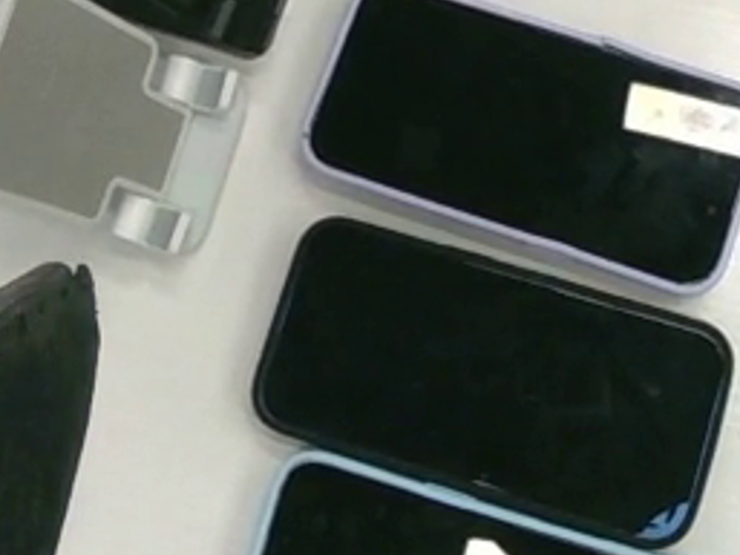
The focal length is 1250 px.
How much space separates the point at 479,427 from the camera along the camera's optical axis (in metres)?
0.41

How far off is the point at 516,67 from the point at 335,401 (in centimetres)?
12.8

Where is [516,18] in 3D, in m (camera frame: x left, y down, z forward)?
(-0.051, -0.090, 0.424)

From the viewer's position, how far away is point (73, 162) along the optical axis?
0.40m

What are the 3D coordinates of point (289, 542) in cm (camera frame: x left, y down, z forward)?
(2.5, 8.5, 42.3)

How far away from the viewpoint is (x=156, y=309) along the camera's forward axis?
0.45 m

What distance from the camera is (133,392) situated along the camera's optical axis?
44.4 cm

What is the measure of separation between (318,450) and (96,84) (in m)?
0.14

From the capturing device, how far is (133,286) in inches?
17.62

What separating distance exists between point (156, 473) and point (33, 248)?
0.300 ft

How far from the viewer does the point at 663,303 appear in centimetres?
41.5

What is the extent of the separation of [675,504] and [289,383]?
132 mm

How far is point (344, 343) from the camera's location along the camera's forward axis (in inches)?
16.74

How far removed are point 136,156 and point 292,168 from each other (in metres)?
0.06

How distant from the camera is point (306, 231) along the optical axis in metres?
0.44

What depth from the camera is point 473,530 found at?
413mm

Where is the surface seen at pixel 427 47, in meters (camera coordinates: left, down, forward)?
(-0.020, -0.080, 0.428)
